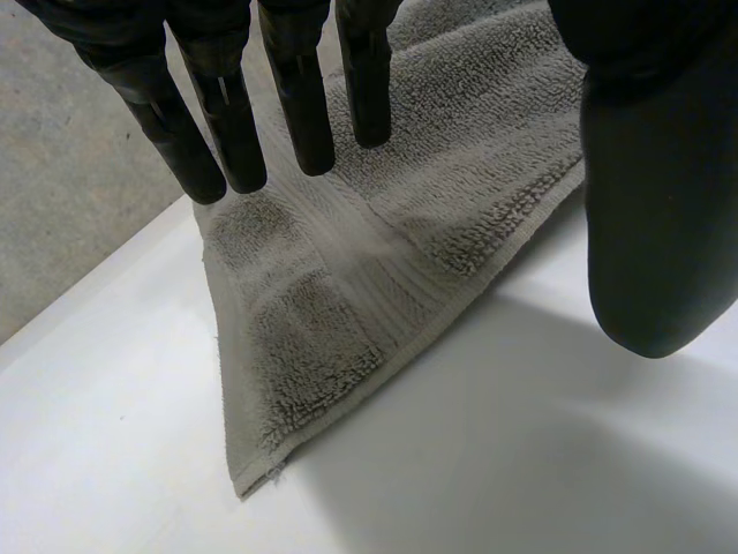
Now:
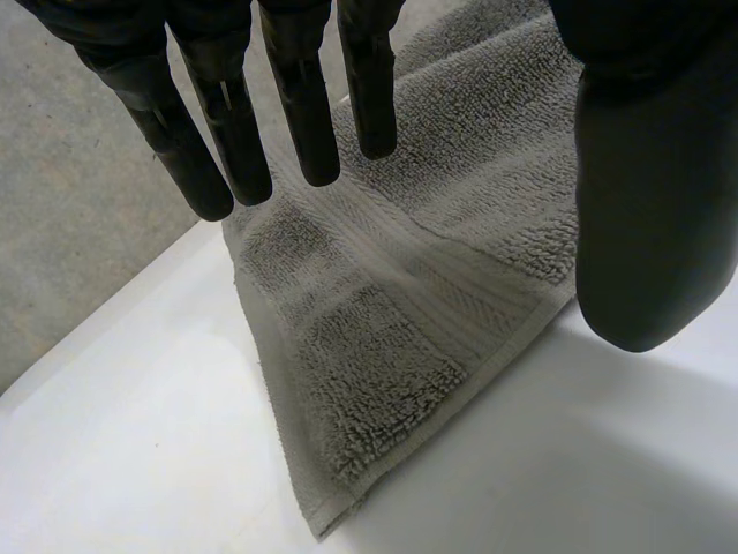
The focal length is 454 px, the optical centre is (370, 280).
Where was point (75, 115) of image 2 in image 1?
[45, 91]
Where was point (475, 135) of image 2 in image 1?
[431, 124]
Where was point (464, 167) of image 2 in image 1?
[419, 156]
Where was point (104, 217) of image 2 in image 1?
[76, 196]
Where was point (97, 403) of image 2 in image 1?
[64, 380]
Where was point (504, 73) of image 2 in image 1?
[459, 64]
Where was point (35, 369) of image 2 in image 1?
[3, 349]
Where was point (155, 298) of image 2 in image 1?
[126, 278]
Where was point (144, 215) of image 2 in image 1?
[117, 195]
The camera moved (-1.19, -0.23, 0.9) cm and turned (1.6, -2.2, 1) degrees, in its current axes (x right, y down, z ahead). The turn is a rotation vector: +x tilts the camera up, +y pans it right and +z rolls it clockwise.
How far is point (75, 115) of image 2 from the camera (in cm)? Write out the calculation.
In image 1: (45, 91)
Lens distortion: small
With the camera's turn undone = (45, 91) rotated by (-1.6, 2.2, -1) degrees = (71, 116)
Shift in x = 71 − 75 = -4 px, too small to triangulate
Depth ≈ 54.1 cm
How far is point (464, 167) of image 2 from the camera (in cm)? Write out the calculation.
In image 1: (419, 156)
Lens distortion: small
With the camera's turn undone = (419, 156) rotated by (-1.6, 2.2, -1) degrees = (434, 168)
Shift in x = 434 − 464 = -30 px
Pixels from centre = 434 − 370 = 64 px
Depth = (focal length × move right − pixels from centre × move ahead) / shift = (454 × (-1.19) − 64 × 0.9) / (-30) = (-540.26 − 57.6) / (-30) = -597.86 / (-30) = 19.9 cm
